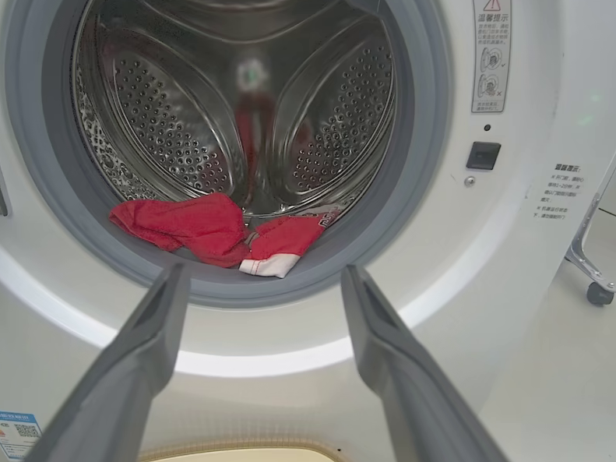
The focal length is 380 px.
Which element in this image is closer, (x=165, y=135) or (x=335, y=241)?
(x=335, y=241)

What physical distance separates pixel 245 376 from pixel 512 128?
318mm

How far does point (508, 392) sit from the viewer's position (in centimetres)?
69.4

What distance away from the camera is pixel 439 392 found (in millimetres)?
65

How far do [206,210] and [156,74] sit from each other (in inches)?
12.74

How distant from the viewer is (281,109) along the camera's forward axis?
601 mm

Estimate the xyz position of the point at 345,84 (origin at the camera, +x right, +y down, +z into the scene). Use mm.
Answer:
(57, -224, 598)

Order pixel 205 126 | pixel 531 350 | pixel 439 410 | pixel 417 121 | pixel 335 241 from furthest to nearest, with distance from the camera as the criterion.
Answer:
pixel 531 350 → pixel 205 126 → pixel 335 241 → pixel 417 121 → pixel 439 410

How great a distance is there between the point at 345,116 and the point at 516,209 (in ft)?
1.22

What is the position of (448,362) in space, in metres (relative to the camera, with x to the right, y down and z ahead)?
(0.139, 0.132, 0.385)

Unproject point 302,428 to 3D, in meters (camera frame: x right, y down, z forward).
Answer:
(-0.006, 0.225, 0.422)

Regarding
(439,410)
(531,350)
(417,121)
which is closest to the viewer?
(439,410)

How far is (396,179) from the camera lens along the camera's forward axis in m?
0.31

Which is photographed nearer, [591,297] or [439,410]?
[439,410]

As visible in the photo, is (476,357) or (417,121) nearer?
(417,121)

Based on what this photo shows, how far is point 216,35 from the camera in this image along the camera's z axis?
21.21 inches

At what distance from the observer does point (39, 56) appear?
24.1 cm

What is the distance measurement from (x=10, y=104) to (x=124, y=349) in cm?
27.6

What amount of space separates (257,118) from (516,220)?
42.1cm

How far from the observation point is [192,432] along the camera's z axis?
16.23 inches

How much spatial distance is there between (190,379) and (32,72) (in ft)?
0.98

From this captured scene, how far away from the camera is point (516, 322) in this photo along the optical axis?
367mm

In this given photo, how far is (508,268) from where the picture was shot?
0.33 meters
